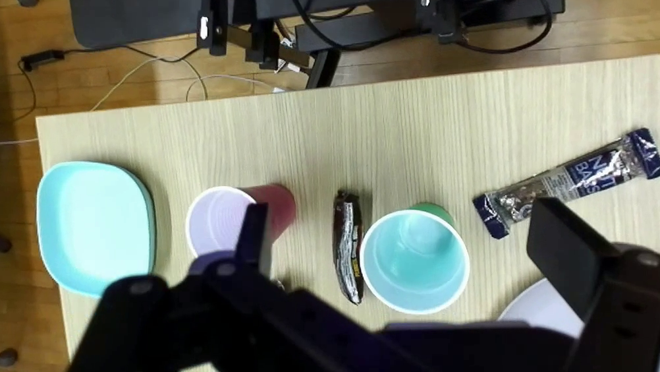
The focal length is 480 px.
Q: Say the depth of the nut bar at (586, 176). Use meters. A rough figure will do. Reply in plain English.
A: The nut bar at (586, 176) has a depth from the camera of 0.47 m.
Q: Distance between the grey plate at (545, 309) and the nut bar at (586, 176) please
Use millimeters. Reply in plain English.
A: The straight-line distance between the grey plate at (545, 309) and the nut bar at (586, 176) is 139 mm.
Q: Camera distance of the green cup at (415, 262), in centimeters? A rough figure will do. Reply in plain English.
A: The green cup at (415, 262) appears at a camera distance of 52 cm.
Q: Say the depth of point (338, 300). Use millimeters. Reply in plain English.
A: The z-distance from the camera to point (338, 300) is 574 mm.
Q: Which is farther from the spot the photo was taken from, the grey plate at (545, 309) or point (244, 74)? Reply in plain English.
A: Comparing how far the grey plate at (545, 309) and point (244, 74) are from the camera, the farther is point (244, 74).
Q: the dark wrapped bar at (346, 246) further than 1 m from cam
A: no
